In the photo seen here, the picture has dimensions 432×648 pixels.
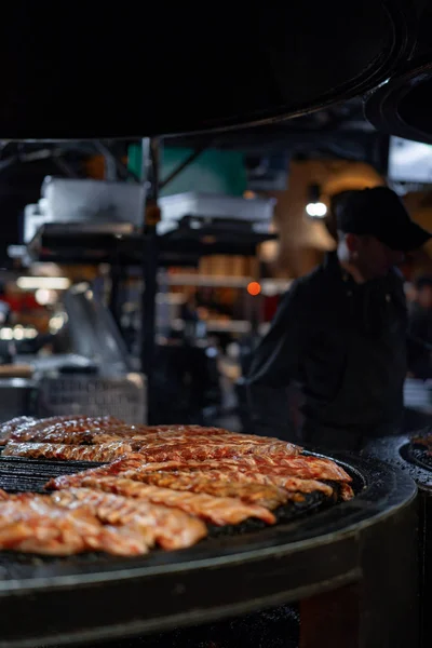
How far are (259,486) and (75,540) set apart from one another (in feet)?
2.49

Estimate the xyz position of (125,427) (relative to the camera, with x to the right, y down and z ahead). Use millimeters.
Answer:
(-454, 520, 3797)

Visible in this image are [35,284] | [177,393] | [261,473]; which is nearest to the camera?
[261,473]

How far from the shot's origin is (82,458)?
323 centimetres

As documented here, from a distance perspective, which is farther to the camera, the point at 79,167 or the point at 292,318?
the point at 79,167

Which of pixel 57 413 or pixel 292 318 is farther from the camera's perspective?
pixel 57 413

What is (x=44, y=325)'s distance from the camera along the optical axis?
789 inches

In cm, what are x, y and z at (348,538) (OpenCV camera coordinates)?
(39, 63, 221)

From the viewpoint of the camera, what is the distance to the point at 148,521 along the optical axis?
85.9 inches

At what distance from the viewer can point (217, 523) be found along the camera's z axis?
2281mm

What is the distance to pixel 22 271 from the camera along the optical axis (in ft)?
42.9

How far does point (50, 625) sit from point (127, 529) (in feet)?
1.25

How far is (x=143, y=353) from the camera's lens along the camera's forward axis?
7.96m

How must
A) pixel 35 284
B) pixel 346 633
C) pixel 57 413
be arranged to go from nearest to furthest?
pixel 346 633 → pixel 57 413 → pixel 35 284

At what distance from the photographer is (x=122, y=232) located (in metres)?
7.25

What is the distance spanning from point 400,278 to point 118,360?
382 cm

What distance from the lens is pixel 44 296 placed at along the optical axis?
60.7 ft

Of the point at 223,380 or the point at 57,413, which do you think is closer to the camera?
the point at 57,413

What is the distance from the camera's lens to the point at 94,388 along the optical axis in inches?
276

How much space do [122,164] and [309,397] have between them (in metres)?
4.05

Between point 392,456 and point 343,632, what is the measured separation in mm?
1362

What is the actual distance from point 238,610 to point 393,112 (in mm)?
2452

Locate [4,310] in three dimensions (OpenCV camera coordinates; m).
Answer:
(-3.87, -0.25, 13.80)
